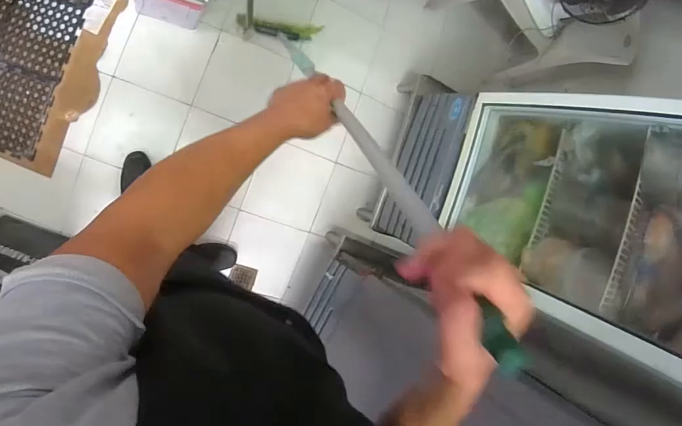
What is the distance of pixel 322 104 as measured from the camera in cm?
58.6

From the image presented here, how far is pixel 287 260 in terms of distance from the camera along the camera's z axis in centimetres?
166.1

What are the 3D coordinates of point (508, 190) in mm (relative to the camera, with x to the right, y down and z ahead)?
(534, -55, 1200)

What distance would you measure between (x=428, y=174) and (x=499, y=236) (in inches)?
12.64

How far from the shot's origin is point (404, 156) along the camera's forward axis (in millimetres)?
1454

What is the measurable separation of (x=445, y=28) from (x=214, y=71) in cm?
110.0

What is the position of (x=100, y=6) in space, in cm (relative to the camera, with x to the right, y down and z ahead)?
(-81.1, -72.6, 109.4)

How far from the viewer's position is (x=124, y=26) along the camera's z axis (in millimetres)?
1169

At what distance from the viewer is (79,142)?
1.188 meters

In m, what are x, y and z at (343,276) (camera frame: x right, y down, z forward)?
(0.013, 0.202, 1.298)

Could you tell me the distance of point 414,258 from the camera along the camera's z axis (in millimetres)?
319

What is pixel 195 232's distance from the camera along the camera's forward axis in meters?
0.386

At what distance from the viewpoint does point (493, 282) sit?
0.833 ft

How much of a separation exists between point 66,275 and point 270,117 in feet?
1.168

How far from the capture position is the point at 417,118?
4.854 ft

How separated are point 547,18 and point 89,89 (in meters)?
1.840
